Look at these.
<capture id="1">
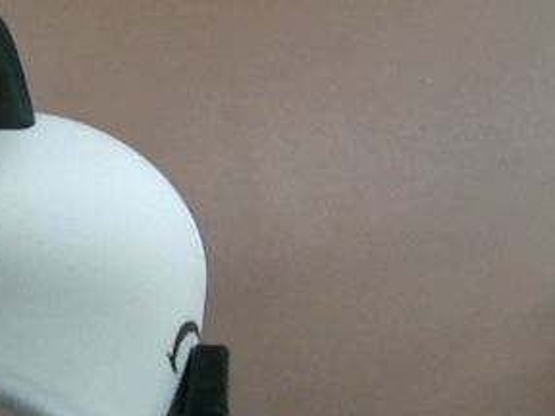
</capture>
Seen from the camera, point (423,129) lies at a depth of 0.612 m.
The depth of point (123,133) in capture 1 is 0.485 m.
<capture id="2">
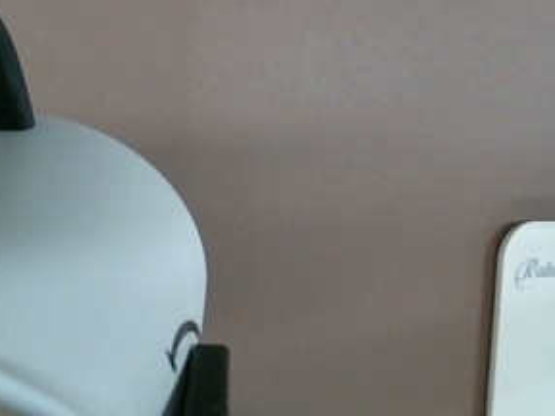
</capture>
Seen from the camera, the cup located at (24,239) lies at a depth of 0.124 m.
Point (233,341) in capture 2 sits 0.552 m from the camera.
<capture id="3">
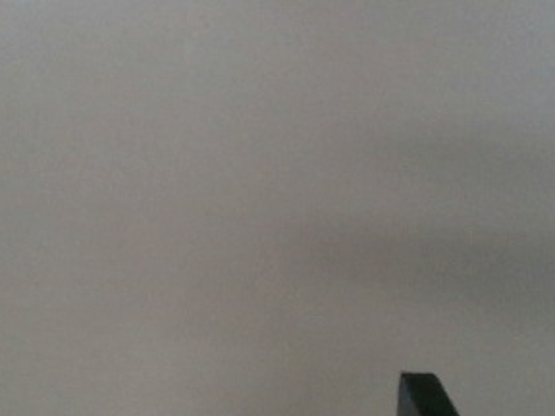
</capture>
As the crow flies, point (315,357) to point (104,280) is 0.197 m.
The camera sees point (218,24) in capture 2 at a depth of 0.513 m.
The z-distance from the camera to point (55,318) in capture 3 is 0.668 m.
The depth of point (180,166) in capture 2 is 0.513 m.
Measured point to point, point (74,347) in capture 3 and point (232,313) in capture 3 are 0.146 m apart.
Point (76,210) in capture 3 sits 0.644 m from the camera.
